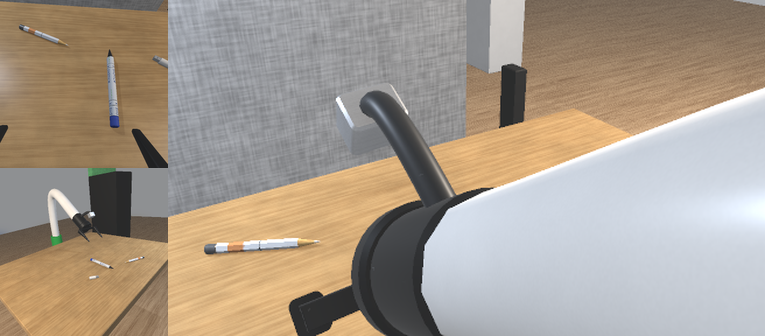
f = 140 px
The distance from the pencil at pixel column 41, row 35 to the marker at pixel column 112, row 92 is 17 centimeters.
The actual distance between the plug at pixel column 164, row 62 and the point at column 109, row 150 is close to 19 centimeters.
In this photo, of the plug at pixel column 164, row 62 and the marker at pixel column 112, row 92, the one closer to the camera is the marker.
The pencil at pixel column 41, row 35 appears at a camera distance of 26 centimeters.
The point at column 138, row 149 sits 20 centimeters from the camera.
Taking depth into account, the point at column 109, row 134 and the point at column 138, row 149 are 4 centimeters apart.
